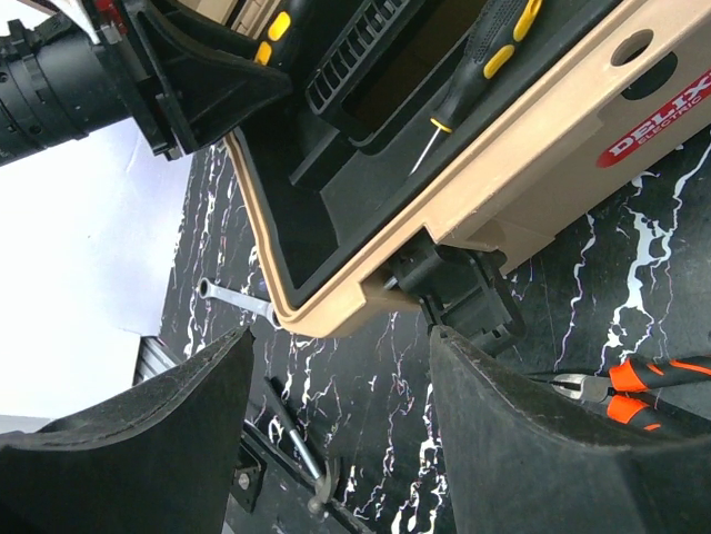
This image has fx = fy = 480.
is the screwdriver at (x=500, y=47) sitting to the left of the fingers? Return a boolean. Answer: False
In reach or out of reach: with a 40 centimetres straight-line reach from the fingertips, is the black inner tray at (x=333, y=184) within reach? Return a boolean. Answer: True
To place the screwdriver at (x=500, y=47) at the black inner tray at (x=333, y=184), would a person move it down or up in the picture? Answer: down
